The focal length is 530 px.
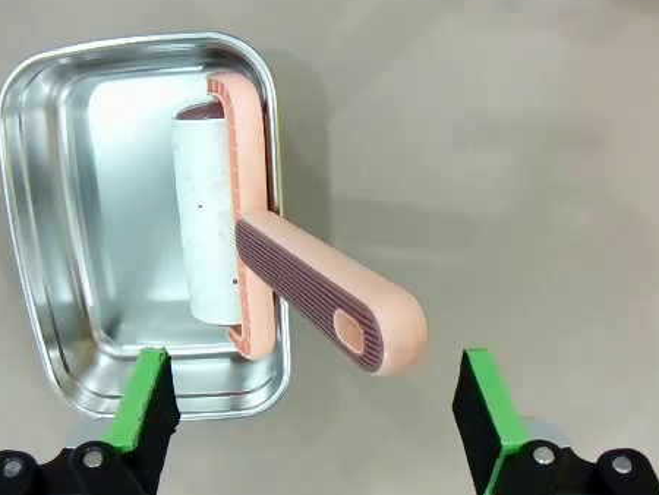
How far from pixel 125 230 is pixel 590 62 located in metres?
0.287

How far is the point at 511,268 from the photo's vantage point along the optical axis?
1.020ft

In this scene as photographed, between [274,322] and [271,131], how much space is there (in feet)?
0.291

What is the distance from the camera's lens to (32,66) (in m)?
0.196

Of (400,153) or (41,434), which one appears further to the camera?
(41,434)

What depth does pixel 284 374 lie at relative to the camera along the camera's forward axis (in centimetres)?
25.2

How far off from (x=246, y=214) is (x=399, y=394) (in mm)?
176

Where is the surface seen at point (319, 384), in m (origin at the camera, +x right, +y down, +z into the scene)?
(-0.006, 0.085, 0.322)

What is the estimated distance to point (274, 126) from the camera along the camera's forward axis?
0.218 metres

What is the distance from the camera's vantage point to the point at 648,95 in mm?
285

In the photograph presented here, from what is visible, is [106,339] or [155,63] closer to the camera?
[155,63]

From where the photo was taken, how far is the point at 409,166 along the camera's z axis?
11.20 inches

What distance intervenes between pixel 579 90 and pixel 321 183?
0.533ft

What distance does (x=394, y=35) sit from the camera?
0.857 feet

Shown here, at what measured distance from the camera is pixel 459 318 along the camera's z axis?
1.043ft

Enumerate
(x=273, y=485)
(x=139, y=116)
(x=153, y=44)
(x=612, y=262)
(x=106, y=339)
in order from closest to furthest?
(x=153, y=44), (x=139, y=116), (x=106, y=339), (x=612, y=262), (x=273, y=485)

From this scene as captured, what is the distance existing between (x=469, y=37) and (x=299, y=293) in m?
0.178

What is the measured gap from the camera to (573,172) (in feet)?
0.970

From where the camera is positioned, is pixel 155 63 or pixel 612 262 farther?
pixel 612 262

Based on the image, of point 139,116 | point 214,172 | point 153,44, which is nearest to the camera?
point 153,44

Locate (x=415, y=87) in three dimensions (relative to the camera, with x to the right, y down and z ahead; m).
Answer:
(0.046, -0.085, 0.271)

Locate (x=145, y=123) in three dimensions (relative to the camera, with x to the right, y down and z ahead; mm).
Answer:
(-97, -65, 262)

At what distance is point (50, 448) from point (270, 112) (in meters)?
0.283
